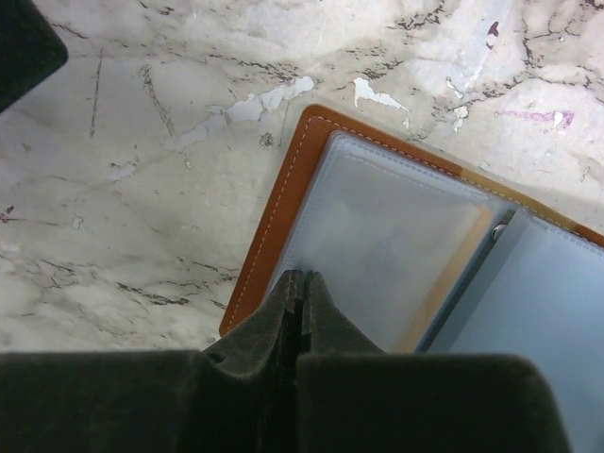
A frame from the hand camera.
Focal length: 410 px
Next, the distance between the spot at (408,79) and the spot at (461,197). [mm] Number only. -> 45
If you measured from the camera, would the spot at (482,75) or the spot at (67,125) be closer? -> spot at (482,75)
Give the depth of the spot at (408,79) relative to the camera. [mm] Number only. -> 138
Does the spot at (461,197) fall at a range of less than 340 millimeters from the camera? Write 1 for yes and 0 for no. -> 1
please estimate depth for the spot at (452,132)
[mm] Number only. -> 141
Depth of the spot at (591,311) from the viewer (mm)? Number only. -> 134
